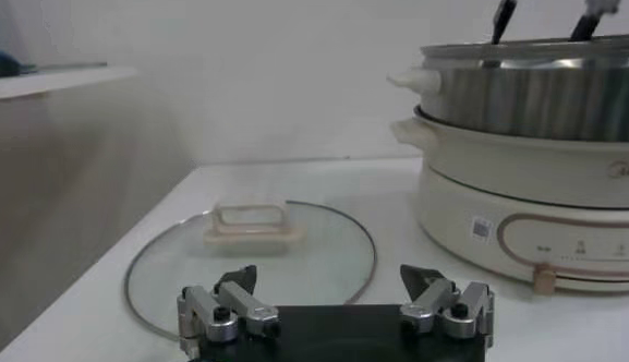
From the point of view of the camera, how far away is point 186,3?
2.177ft

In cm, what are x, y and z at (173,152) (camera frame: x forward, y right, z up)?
(75.5, -29.7, 6.1)

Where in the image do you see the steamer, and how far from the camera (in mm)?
[536, 179], 304 mm

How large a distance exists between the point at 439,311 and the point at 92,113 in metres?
0.790

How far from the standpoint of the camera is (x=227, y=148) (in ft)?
2.468

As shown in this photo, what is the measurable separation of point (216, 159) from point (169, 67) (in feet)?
0.662

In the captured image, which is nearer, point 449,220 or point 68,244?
point 449,220

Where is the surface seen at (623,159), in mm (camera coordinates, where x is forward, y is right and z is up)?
(272, 231, 16)

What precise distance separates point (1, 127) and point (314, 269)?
77.2 centimetres

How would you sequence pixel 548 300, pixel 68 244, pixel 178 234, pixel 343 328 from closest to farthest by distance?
pixel 343 328
pixel 548 300
pixel 178 234
pixel 68 244

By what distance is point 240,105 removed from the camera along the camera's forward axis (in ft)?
2.372

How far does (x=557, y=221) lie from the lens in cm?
30.3

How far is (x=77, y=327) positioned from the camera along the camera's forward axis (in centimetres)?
31.8

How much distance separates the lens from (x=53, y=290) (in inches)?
34.05

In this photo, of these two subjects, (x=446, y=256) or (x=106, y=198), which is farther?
(x=106, y=198)

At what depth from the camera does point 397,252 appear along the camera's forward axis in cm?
41.3

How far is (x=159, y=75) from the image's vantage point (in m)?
0.705

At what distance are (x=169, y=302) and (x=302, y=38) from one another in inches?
20.70
